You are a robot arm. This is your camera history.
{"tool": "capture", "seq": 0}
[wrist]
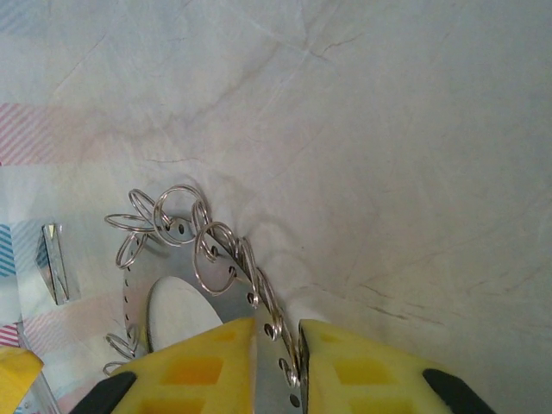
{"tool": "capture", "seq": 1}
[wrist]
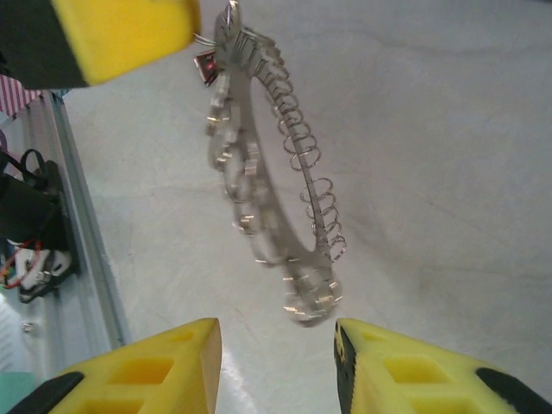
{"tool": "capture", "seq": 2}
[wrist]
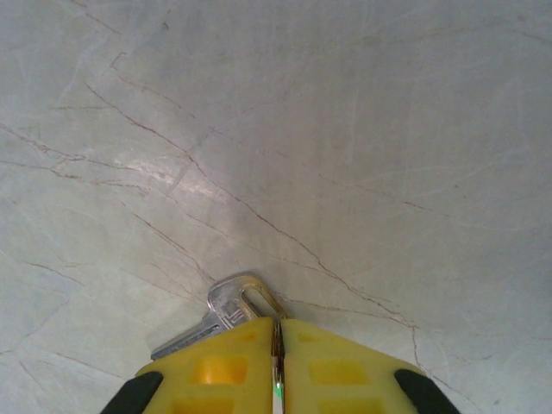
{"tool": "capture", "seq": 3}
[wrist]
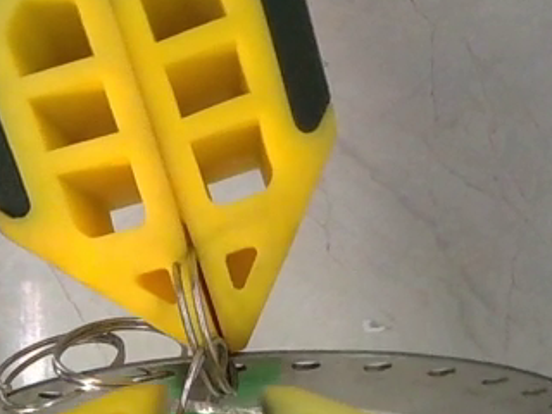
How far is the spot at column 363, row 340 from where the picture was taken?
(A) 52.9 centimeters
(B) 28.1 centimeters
B
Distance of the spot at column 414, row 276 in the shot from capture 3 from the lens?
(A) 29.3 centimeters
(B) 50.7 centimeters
A
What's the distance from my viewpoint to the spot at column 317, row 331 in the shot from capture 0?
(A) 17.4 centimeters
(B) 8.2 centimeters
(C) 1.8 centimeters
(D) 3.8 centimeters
B
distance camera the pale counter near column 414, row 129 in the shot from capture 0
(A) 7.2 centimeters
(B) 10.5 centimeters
A
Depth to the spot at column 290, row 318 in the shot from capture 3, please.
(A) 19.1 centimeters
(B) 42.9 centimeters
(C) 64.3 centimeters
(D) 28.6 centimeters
D
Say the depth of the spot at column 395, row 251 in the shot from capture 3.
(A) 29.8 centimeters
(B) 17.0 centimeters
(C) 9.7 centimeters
A
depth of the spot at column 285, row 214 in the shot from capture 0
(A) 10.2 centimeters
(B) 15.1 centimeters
A
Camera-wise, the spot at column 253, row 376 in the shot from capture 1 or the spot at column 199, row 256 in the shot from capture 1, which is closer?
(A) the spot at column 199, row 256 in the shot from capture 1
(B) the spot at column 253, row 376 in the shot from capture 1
B
